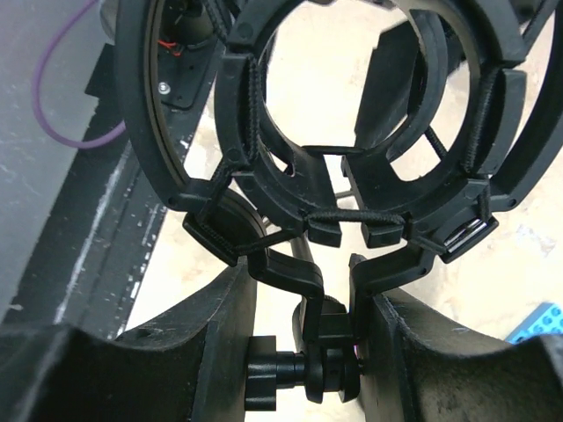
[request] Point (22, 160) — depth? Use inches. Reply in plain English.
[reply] Around 17 inches.
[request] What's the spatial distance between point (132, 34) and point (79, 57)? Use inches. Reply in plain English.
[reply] About 17 inches, straight-line.
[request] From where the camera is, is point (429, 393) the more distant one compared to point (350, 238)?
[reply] no
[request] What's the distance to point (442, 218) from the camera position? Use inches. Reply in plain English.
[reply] Around 4 inches.
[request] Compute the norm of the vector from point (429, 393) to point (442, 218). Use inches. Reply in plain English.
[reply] Around 2 inches.
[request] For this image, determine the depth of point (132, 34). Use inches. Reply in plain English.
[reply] I'd say 3 inches.
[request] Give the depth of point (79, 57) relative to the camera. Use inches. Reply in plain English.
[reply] Close to 18 inches.
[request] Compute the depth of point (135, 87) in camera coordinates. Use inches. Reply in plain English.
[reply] That's 4 inches.
